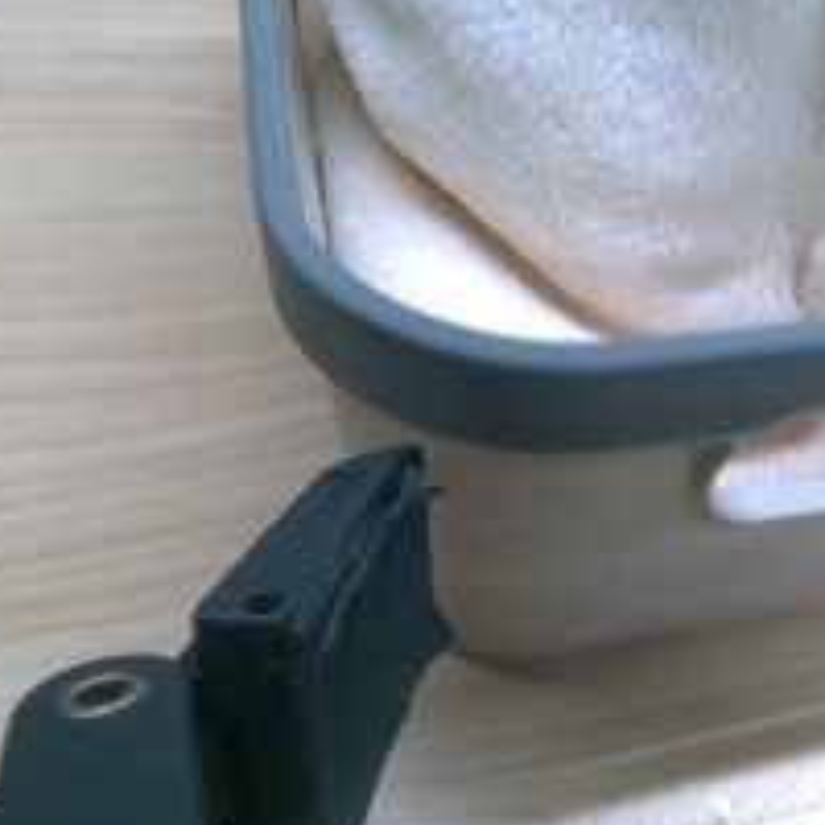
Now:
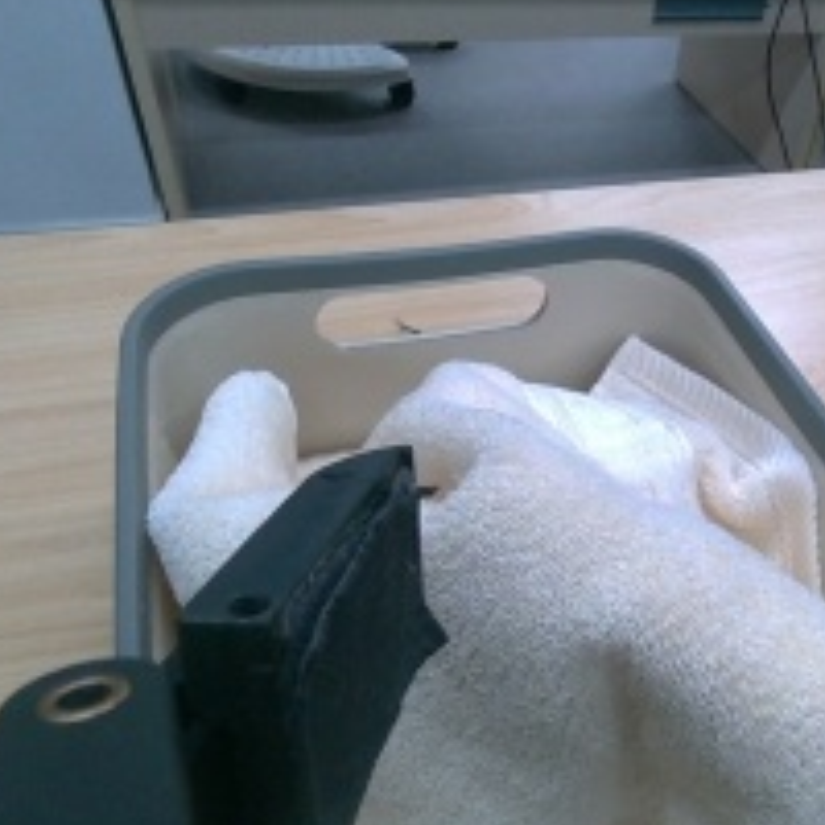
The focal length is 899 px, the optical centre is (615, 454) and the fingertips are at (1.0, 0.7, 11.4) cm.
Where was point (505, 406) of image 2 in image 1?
out of view
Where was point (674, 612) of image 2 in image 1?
out of view
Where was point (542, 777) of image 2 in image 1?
[725, 66]
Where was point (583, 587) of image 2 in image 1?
out of view
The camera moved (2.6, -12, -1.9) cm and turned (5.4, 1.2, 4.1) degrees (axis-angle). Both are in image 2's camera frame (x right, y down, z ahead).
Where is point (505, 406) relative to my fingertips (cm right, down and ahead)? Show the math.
Match in image 1: out of view, so can't triangulate
Depth by eye ≈ 24.3 cm
Right of the camera = (x − centre x) × depth ÷ focal length = (505 − 615) × 24.3 ÷ 899 = -3.0 cm
Down from the camera = (y − centre y) × depth ÷ focal length = (406 − 454) × 24.3 ÷ 899 = -1.3 cm
From the fingertips = (right, down, depth) − fingertips = (-3.0, -1.3, 24.3) − (1.0, 0.7, 11.4) = (-4.0, -2.0, 12.9) cm
Between the fingers? no
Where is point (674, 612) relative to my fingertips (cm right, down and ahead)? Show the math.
Match in image 1: out of view, so can't triangulate
Depth by eye ≈ 16.6 cm
Right of the camera = (x − centre x) × depth ÷ focal length = (674 − 615) × 16.6 ÷ 899 = 1.1 cm
Down from the camera = (y − centre y) × depth ÷ focal length = (612 − 454) × 16.6 ÷ 899 = 2.9 cm
From the fingertips = (right, down, depth) − fingertips = (1.1, 2.9, 16.6) − (1.0, 0.7, 11.4) = (0.1, 2.2, 5.2) cm
Between the fingers? no
